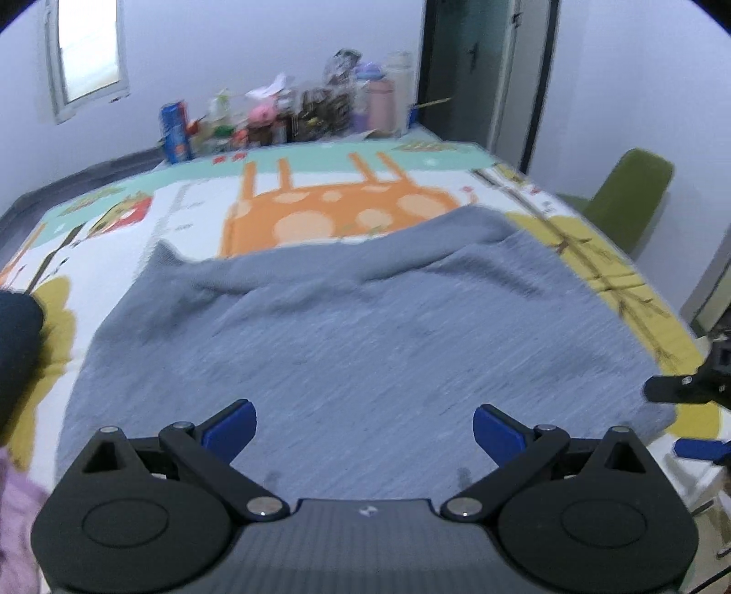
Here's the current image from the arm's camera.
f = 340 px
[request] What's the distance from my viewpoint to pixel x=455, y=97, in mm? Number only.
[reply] 2100
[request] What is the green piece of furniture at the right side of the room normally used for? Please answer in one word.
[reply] Sitting
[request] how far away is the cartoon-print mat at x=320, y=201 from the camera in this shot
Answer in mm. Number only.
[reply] 474
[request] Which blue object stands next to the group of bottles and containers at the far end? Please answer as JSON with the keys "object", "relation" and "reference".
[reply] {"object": "blue can", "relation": "next to", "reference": "group of bottles and containers"}
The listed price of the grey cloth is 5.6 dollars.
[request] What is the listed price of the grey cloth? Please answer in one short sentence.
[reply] The listed price of the grey cloth is 5.6 dollars.
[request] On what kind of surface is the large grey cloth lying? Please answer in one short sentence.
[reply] The grey cloth is lying on a surface covered with a colourful cartoon print.
